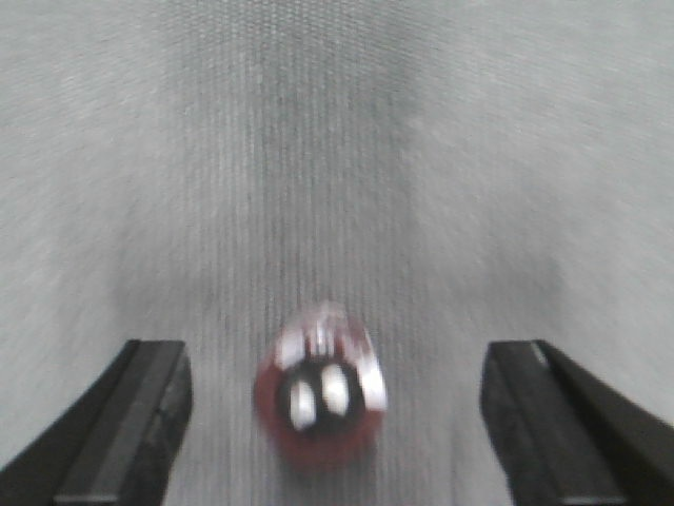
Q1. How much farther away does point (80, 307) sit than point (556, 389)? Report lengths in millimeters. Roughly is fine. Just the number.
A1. 61

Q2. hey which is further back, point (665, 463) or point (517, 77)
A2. point (517, 77)

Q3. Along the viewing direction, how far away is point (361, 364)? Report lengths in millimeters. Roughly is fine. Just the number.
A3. 136

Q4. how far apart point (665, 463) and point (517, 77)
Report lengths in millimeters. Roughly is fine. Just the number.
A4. 112

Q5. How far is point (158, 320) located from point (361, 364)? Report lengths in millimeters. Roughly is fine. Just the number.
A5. 63

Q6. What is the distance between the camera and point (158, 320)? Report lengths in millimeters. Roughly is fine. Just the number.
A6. 156

